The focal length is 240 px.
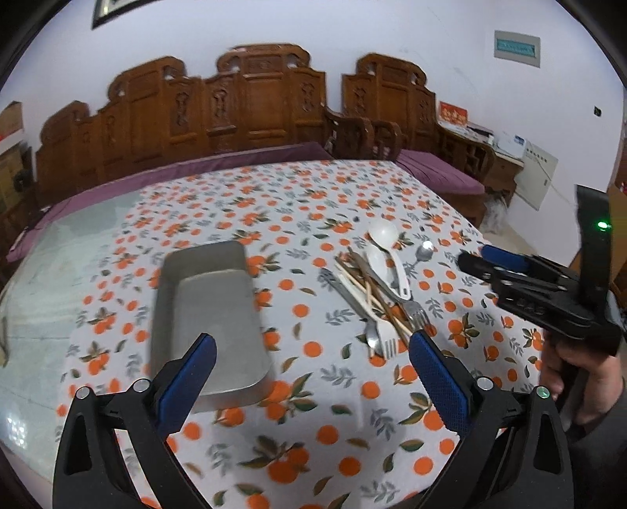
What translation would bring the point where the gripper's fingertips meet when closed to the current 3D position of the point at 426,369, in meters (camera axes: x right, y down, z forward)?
(0.051, 0.011, -0.039)

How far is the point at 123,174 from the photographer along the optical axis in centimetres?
101.5

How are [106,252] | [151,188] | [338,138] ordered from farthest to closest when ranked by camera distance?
1. [338,138]
2. [151,188]
3. [106,252]

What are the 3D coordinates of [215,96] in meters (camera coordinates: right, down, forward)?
(-0.530, -0.922, 0.988)

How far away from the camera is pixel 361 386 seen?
23.4 centimetres

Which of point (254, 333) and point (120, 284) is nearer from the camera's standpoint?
point (254, 333)

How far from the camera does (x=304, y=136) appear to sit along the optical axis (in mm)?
1218

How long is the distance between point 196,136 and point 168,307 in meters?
1.187

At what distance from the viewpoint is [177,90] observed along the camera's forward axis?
35.39 inches

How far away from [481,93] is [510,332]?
6.857ft

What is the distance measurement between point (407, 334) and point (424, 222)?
30.1 centimetres

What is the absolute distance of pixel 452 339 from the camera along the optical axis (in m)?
0.276

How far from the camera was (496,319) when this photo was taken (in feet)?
0.971

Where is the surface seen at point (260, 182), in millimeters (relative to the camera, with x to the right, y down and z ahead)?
(-137, -217, 589)

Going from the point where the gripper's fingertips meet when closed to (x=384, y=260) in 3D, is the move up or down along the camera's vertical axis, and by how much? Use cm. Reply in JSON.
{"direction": "up", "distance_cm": 4.4}

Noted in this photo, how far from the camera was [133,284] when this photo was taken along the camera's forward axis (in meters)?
0.317

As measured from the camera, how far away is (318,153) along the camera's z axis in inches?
44.14

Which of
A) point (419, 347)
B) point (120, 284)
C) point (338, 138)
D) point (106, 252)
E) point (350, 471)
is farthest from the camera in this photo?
point (338, 138)

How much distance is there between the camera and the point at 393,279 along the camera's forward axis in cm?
35.3

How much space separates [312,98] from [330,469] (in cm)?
148.8

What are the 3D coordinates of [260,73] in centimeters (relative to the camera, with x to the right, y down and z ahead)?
(-28.8, -105.5, 98.4)

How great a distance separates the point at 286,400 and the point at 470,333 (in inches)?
10.35

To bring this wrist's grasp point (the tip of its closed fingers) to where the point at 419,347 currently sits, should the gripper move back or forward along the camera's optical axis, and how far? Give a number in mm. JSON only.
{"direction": "back", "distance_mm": 29}

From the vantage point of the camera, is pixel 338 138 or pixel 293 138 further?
pixel 293 138

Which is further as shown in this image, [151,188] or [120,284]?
[151,188]

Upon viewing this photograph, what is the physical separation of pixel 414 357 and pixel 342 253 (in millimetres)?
294

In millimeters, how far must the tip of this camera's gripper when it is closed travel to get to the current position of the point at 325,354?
148
